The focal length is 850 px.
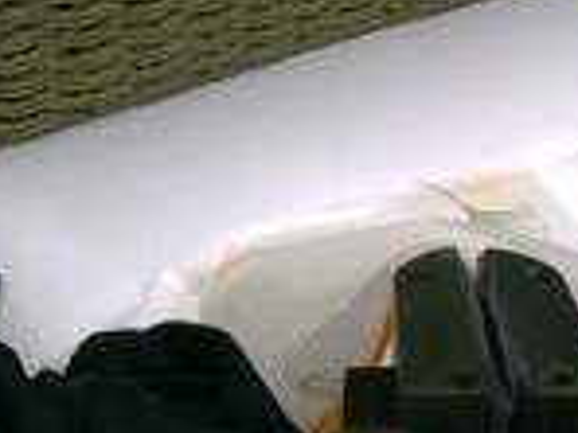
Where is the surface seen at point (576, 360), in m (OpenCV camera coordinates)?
(0.029, 0.014, 0.081)

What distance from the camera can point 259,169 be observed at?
1.095 feet

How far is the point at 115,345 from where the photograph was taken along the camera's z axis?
249 millimetres

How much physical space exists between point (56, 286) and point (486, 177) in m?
0.17

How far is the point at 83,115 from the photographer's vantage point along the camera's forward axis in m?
0.34

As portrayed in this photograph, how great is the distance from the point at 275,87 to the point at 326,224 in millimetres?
79

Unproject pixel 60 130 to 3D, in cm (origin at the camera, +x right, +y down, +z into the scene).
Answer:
(-8.4, -3.2, 33.5)

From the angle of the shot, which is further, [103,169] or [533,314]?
[103,169]

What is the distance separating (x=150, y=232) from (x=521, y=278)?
21.7 centimetres

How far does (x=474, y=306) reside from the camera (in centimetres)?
9.6

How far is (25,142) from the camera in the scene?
32.9 centimetres

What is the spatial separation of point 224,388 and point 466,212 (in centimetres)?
13.8

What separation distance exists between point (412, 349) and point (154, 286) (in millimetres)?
212

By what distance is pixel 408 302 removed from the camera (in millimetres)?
98

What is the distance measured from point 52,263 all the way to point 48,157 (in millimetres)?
49

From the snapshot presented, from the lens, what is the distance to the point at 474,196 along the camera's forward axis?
337 mm

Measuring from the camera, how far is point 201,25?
1.101 ft

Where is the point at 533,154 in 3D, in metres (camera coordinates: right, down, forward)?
(0.106, -0.027, 0.360)

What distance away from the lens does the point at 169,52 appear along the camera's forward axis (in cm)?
33.6
